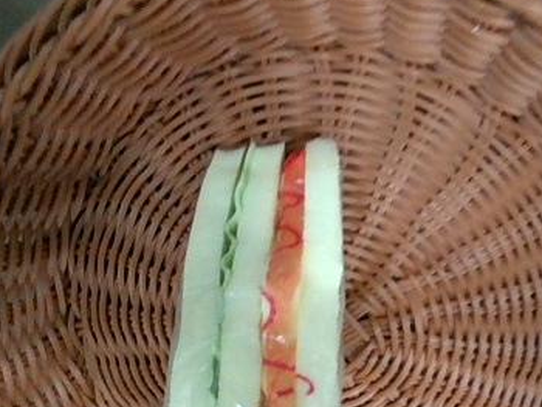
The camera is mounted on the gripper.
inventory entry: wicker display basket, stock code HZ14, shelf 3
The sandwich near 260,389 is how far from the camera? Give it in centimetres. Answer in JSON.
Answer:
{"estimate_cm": 16.6}
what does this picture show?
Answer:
it shows what looks like a sandwich with pale bread, green and red-orange fillings, lying in a brown wicker basket.
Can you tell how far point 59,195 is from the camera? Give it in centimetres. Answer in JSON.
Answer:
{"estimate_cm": 24.2}
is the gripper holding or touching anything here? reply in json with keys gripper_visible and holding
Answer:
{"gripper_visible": false, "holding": null}
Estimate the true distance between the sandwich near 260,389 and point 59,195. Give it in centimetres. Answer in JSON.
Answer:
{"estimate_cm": 12.3}
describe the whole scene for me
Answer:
a long, wrapped item that looks like a sandwich sits in a round brown woven basket. it has pale layers with a wavy green strip and a red-orange filling between them. the basket weave fills most of the view around it.
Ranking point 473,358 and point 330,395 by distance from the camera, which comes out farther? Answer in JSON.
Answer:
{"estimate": "point 473,358"}
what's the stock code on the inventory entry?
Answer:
the stock code is HZ14.
